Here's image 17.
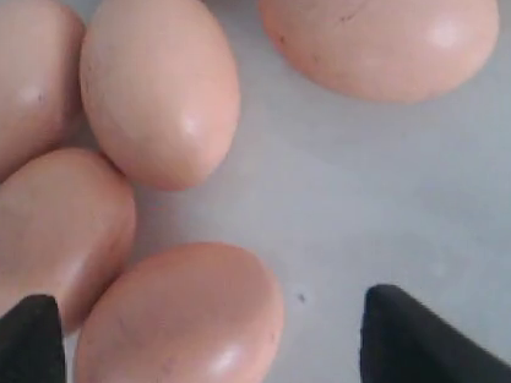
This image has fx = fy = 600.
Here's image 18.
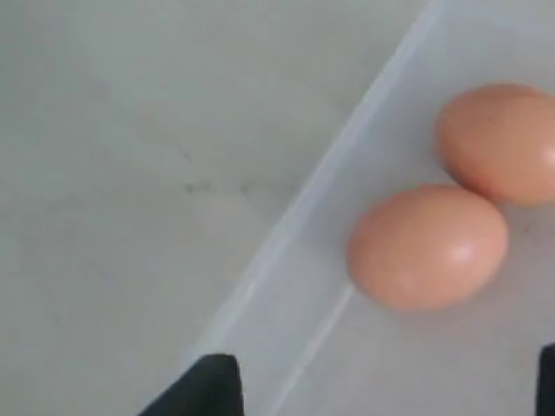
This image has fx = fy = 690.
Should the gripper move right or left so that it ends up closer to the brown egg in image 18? Right.
